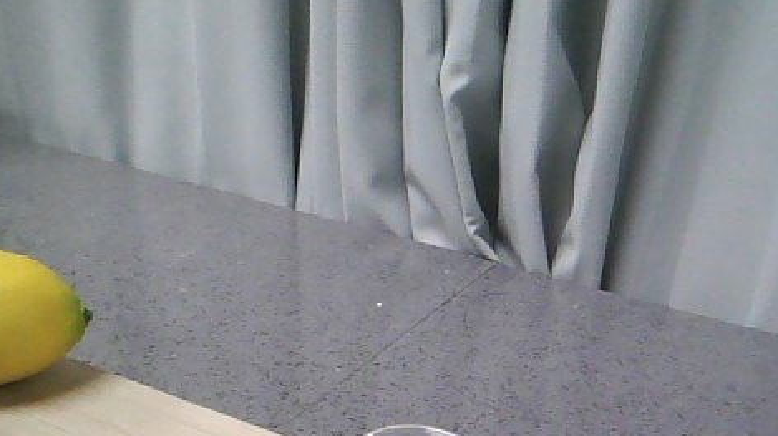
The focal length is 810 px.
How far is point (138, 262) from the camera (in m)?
0.58
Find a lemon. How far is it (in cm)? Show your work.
Position in the image: (7, 317)
Opposite edges: (11, 252), (11, 380)
Span in the image = 380 - 252 = 128 px
Physical span ~ 5.8 cm
Depth = focal length * physical span / span in the image = 810 * 5.8 / 128 = 36.7 cm
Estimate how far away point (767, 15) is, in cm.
54.9
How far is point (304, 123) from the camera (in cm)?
71.7
